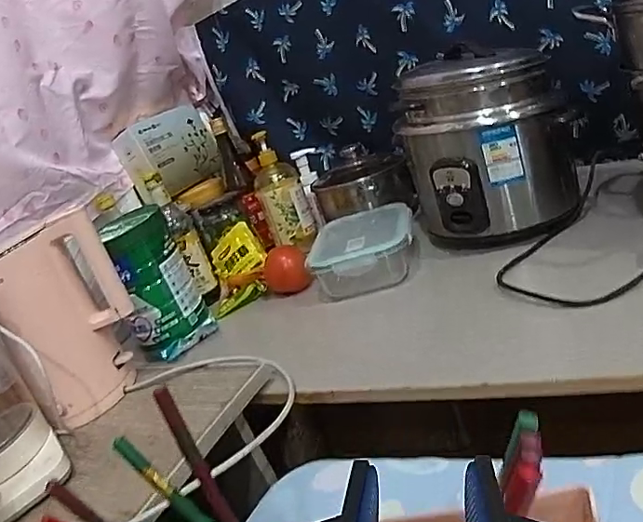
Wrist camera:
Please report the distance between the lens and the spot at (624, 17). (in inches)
~22 inches
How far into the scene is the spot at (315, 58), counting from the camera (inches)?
~44 inches
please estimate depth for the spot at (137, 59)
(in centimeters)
~105 centimeters
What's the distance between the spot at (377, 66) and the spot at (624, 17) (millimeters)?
~554 millimeters
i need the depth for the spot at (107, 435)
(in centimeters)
~63 centimeters
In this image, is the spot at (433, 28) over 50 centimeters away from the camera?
yes
